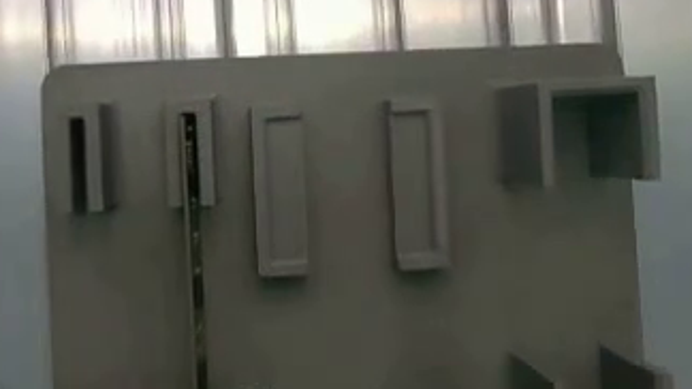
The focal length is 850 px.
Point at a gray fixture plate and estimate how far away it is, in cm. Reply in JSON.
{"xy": [511, 272], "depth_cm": 29.7}
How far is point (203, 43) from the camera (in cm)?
30.6
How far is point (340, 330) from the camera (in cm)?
29.5
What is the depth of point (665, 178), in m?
0.309
